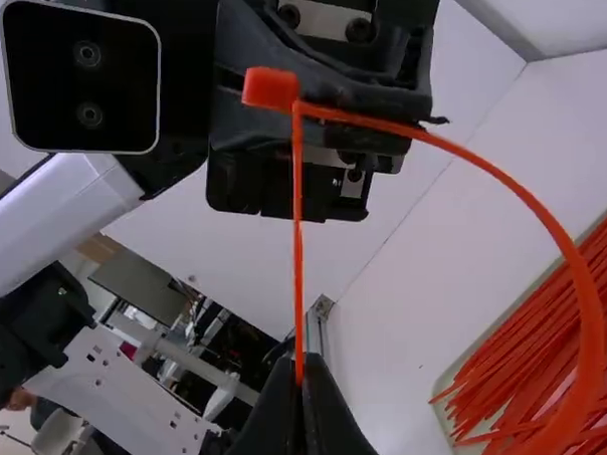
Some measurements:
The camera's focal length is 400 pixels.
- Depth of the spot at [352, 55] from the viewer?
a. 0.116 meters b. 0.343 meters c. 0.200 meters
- a.
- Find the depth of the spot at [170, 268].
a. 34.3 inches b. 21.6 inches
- a.
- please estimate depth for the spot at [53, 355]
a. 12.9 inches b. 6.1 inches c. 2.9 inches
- a.
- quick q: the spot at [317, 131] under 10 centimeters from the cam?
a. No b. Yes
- b.
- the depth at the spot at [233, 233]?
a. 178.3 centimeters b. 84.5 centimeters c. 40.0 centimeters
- b.
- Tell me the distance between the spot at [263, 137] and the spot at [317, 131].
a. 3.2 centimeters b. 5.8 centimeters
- a.
